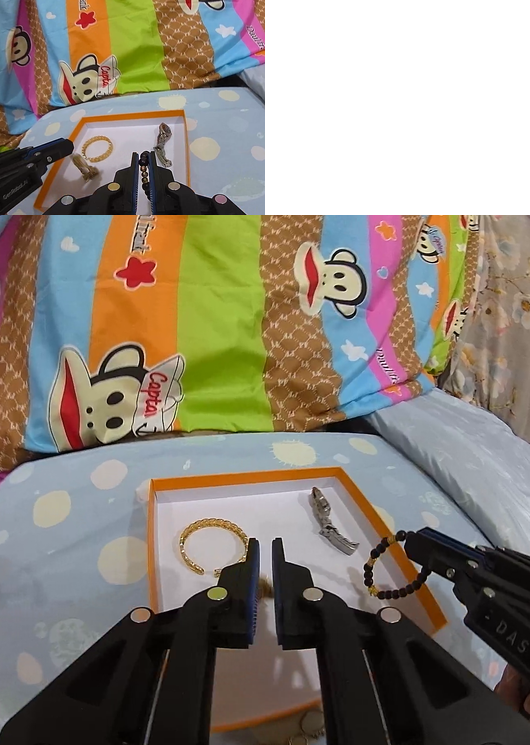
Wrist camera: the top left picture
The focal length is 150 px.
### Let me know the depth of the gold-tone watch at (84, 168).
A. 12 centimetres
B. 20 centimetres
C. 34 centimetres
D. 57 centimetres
B

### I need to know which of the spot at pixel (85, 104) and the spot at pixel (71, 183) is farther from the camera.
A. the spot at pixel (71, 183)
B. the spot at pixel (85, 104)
B

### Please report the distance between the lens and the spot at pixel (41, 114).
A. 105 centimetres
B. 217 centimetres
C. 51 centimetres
C

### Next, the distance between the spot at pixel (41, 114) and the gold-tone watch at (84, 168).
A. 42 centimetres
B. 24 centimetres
A

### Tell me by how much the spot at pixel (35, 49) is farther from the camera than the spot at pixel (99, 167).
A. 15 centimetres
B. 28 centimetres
B

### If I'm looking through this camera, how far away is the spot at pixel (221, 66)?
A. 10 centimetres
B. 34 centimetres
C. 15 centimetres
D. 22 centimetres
B

